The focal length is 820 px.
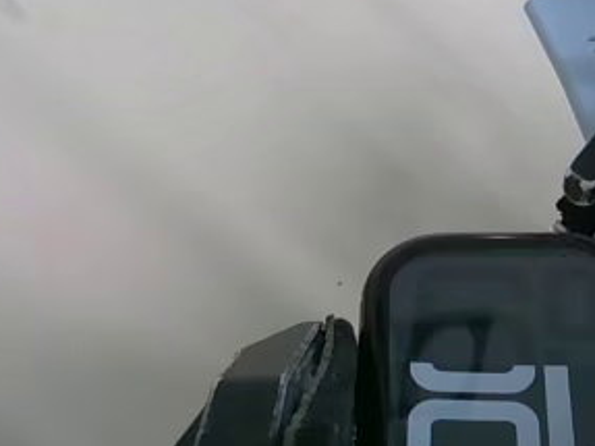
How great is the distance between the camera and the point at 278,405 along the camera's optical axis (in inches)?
2.85

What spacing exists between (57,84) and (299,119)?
0.193ft

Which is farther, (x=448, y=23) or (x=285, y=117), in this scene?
(x=448, y=23)

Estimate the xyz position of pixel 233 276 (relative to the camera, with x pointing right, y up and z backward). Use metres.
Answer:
(-0.013, -0.012, -0.176)

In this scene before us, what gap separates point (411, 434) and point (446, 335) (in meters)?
0.01

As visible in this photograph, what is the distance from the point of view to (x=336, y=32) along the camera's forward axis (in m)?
0.24

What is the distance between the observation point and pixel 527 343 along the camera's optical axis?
0.295ft

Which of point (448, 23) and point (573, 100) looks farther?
point (448, 23)

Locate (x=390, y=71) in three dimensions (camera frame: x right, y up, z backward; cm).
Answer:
(2.7, 4.4, -24.1)

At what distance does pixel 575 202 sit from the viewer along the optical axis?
0.348 ft

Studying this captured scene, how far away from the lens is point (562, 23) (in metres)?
0.17

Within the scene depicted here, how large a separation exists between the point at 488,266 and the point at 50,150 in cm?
10.2

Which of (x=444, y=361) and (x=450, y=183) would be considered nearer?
(x=444, y=361)

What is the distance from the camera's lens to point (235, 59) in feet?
0.68

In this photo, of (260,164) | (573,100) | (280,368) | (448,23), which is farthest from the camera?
(448,23)

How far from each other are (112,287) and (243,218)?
3.6 cm

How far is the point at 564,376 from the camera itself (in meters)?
0.09

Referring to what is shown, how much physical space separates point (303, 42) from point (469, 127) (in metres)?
0.06

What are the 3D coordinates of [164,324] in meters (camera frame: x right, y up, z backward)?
(-0.025, -0.020, -0.163)

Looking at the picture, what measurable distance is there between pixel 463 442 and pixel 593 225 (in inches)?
1.47

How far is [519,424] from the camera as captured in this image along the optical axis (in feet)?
0.28

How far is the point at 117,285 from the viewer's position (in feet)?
0.53

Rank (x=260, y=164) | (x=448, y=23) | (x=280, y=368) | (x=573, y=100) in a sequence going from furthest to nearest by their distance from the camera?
(x=448, y=23) → (x=260, y=164) → (x=573, y=100) → (x=280, y=368)
